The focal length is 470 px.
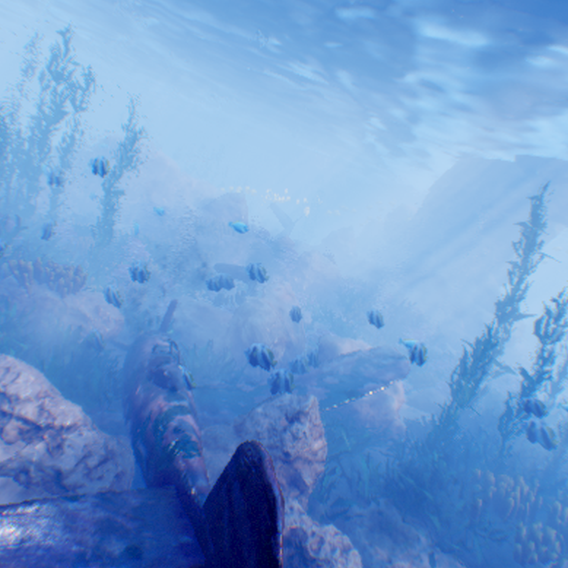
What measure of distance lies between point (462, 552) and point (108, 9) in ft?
111

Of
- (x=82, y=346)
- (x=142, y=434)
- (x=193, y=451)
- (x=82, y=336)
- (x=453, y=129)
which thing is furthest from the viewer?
(x=453, y=129)

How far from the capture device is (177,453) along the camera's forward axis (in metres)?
6.17

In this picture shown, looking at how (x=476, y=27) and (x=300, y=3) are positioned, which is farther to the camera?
(x=300, y=3)

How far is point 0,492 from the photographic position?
261 inches

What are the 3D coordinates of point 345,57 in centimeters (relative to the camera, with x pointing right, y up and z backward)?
(295, 1090, -2171)

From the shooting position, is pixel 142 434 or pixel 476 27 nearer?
pixel 142 434

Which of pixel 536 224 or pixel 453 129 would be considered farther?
pixel 453 129

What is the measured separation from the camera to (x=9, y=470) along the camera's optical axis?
6.90m

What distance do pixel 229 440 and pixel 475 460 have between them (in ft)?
25.4

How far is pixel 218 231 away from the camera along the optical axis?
2495cm

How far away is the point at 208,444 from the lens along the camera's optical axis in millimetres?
8583

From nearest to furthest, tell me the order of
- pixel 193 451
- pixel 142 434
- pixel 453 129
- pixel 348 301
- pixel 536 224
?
pixel 193 451 < pixel 142 434 < pixel 536 224 < pixel 348 301 < pixel 453 129

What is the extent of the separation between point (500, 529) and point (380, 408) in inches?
173

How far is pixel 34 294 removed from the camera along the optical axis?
12407mm

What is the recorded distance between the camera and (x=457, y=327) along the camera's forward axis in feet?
102

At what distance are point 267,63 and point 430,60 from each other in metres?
12.7

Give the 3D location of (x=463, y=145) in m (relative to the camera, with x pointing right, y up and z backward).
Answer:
(11.83, 9.19, -30.02)

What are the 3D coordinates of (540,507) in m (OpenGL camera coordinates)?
(6.15, -5.30, -11.43)

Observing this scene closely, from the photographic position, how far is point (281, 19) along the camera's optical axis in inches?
784

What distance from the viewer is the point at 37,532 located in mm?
4426

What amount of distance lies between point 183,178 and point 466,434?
25255mm

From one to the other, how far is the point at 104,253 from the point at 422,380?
1488 cm
